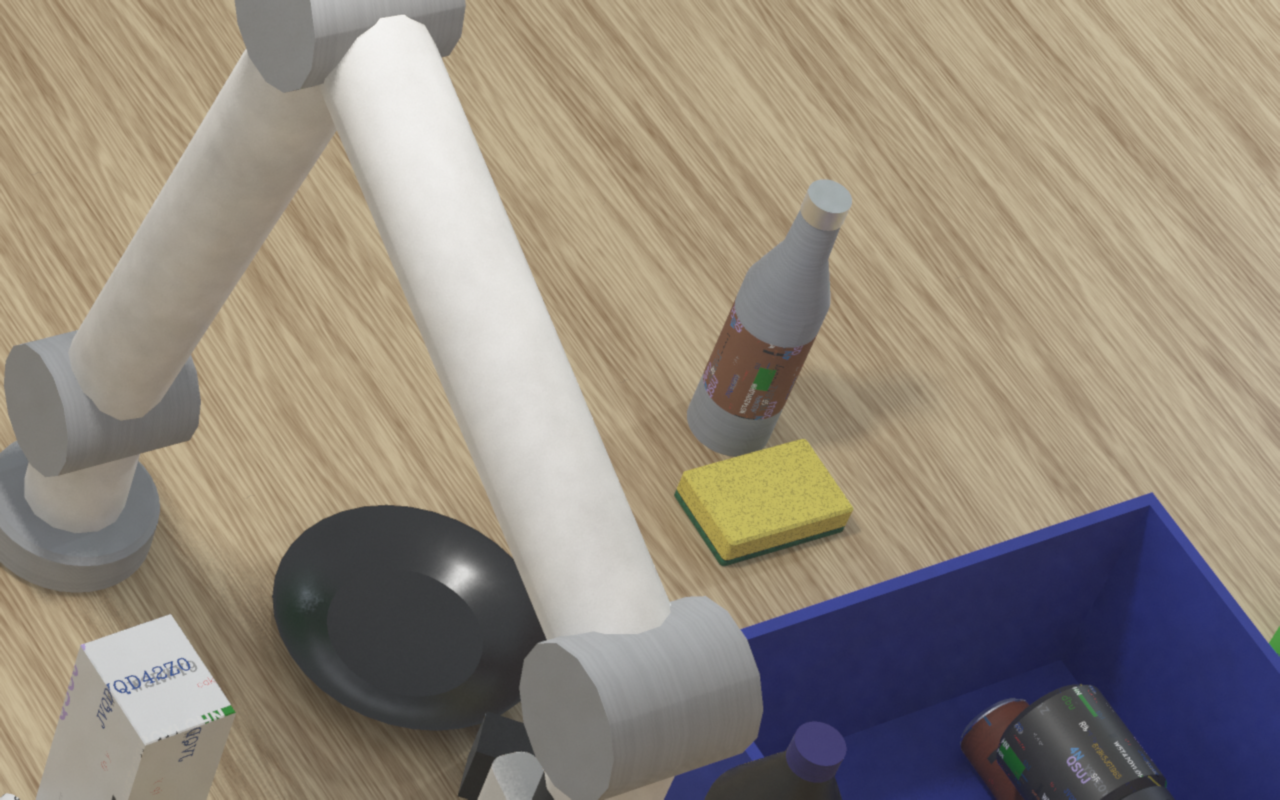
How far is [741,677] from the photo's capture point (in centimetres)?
207.5

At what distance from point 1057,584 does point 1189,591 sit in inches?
3.44

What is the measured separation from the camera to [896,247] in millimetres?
3023

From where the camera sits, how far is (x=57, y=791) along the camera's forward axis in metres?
2.426

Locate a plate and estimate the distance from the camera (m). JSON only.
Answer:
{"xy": [406, 616], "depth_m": 2.663}

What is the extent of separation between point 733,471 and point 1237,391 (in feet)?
1.445

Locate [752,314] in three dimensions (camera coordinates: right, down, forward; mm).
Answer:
(75, -57, 2749)

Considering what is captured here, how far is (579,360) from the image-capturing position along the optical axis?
286.0 cm

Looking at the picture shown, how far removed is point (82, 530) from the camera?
8.507 feet

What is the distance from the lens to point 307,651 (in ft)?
8.555

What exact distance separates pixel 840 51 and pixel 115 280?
0.883 metres

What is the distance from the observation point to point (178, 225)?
2.332m

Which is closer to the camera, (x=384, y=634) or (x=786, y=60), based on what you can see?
(x=384, y=634)

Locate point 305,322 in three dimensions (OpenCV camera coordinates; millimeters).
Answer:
(-227, -53, 2813)

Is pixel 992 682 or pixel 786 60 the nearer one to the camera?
pixel 992 682

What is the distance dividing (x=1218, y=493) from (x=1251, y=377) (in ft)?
0.417

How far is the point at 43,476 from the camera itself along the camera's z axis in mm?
2569

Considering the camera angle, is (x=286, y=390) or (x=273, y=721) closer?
(x=273, y=721)
